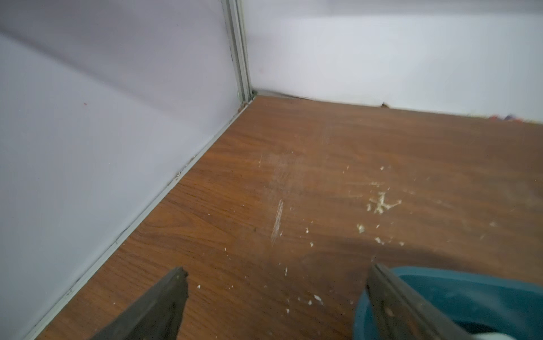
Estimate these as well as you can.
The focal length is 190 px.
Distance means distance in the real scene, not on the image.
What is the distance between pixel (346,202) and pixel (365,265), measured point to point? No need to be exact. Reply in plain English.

The actual distance between pixel (346,202) and pixel (365,265) is close to 78 millimeters.

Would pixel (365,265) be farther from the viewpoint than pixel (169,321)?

Yes.

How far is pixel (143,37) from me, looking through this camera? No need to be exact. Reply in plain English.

The depth of pixel (143,37) is 281 millimeters.

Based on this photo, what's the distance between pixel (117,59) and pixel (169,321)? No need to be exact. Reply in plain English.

In the real scene, pixel (117,59) and pixel (169,321) are separated by 307 millimeters, point to point.

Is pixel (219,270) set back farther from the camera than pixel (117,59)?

No.

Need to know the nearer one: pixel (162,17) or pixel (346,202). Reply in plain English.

Comparing pixel (162,17) with pixel (346,202), the nearer to the camera is pixel (346,202).

